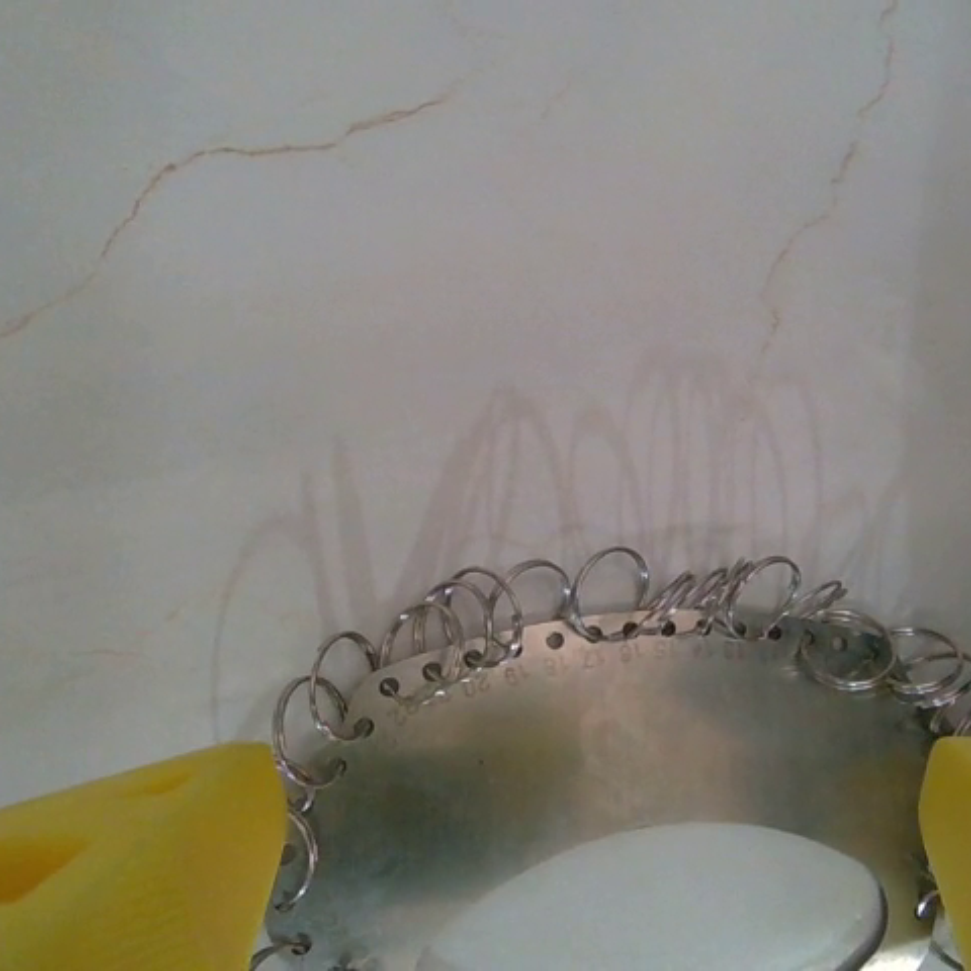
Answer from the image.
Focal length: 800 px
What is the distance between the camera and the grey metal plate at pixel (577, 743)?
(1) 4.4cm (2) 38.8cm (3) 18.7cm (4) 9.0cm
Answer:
3
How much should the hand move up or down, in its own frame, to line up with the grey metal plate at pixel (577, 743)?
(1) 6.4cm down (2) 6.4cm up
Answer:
1
